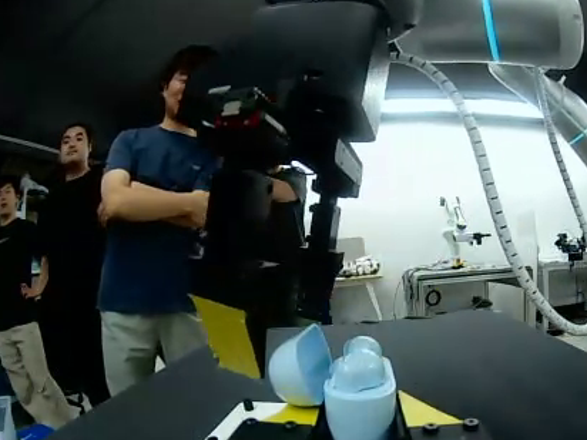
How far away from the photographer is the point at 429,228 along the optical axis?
282.3 cm

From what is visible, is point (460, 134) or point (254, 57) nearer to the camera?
point (254, 57)

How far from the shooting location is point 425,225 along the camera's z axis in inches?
112.02

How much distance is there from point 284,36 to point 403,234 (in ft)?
9.876

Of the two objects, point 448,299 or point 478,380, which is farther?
point 448,299

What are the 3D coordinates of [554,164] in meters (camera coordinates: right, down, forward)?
(2.920, -0.850, 2.497)

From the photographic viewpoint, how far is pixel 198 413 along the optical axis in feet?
0.953

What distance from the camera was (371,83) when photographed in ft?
0.413

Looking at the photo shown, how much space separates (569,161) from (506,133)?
0.910 meters

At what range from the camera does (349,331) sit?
612 mm

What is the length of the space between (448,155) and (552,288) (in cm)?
194.4

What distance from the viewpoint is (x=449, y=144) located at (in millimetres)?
2908

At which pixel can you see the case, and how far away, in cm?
[359,415], 7.3 cm

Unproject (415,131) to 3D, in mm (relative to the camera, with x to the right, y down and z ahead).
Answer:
(1277, -1029, 3052)

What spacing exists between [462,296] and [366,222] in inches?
49.14

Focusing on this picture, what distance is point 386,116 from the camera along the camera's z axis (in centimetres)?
316.8

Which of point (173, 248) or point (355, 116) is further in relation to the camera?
point (173, 248)

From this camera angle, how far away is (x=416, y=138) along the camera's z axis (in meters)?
3.034
